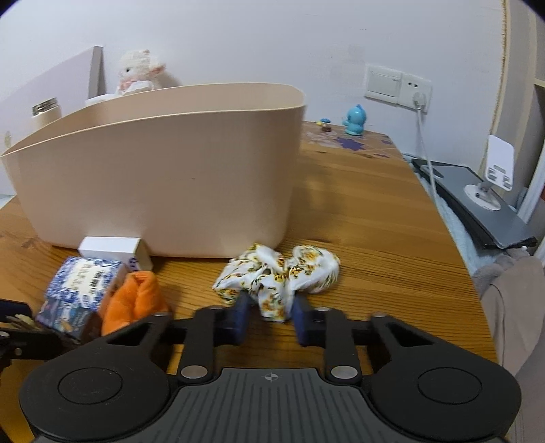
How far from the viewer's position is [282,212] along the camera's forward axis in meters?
0.177

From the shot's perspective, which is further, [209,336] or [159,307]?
[159,307]

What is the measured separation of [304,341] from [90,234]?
0.185m

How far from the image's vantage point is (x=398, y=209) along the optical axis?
276 millimetres

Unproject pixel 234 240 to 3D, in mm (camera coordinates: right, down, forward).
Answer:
(-25, 1, 178)

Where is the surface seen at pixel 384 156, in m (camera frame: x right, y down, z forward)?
(0.209, -0.152, 0.419)

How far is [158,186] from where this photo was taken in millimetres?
143

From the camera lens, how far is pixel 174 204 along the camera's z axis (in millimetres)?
154

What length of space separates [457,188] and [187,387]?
57.6 centimetres

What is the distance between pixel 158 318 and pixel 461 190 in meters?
0.570

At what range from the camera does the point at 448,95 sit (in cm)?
44.7

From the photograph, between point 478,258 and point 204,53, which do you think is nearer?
point 478,258

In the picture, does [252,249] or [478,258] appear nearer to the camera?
[252,249]

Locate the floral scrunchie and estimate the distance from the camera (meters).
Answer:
[278, 276], 0.137 meters

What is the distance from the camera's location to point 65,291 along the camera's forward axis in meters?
0.138

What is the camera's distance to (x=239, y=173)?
141mm

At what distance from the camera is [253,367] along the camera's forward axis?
135mm

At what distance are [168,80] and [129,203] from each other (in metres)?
0.621
